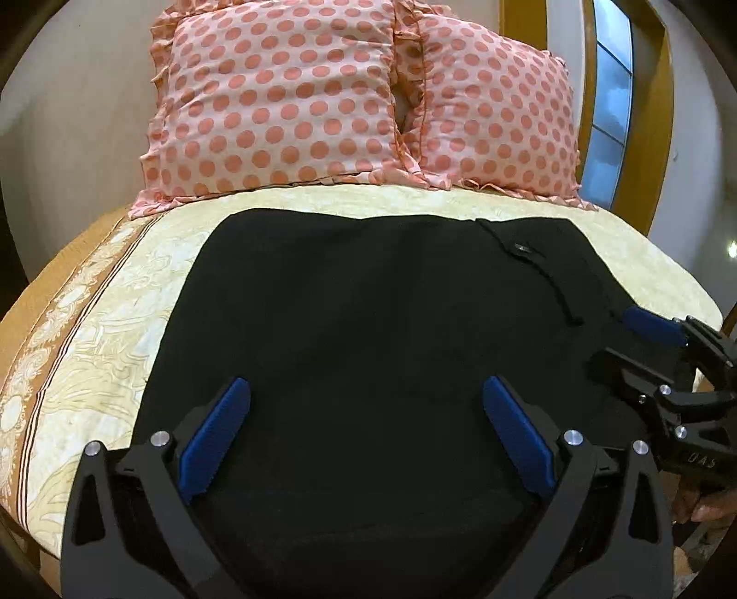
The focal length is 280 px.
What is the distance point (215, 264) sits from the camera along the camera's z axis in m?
0.160

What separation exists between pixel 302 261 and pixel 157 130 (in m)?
0.496

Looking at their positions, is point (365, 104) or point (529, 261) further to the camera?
point (365, 104)

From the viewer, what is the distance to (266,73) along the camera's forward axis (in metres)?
0.313

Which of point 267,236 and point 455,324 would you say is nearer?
point 455,324

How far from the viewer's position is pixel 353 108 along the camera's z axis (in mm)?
372

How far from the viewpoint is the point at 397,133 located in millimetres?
428

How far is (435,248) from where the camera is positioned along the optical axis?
0.182 m

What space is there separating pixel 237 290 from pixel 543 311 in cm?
17.9

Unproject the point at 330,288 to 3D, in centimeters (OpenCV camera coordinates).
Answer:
(-1.9, -0.7, 15.0)

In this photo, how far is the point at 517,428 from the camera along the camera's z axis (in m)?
0.078

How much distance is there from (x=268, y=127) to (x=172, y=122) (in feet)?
0.568

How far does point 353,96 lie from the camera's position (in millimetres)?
365

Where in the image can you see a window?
(613, 92)

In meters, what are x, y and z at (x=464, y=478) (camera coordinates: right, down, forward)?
(0.035, 0.064, 0.084)

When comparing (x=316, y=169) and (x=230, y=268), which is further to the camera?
(x=316, y=169)

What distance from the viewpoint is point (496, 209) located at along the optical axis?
0.359m

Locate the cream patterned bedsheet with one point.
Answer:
(92,350)

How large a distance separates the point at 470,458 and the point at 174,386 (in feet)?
0.420
